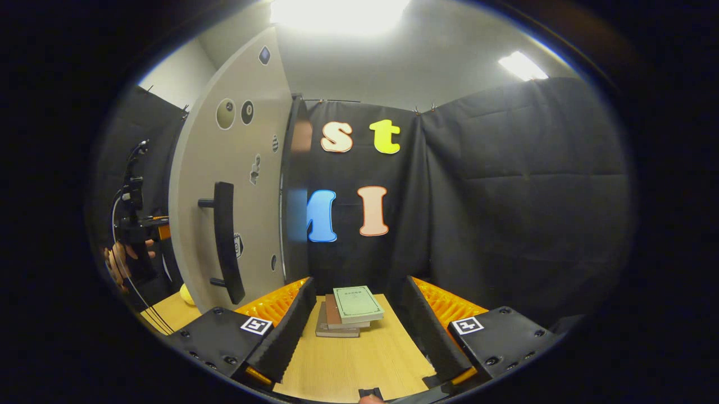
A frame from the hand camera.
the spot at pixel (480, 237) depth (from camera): 638 mm
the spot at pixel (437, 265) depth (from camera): 809 mm
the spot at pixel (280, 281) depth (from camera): 394 mm
